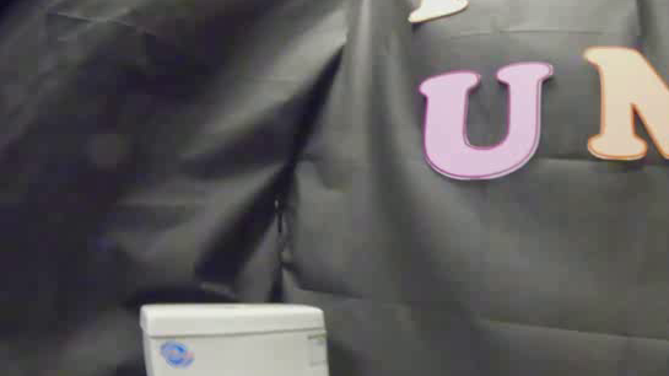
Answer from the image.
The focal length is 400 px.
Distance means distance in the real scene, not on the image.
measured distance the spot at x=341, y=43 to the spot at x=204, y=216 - 696 millimeters
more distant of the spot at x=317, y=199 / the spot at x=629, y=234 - the spot at x=317, y=199
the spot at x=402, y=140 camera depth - 919 millimeters
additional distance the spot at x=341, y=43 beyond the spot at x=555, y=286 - 576 millimeters
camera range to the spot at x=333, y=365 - 885 millimeters
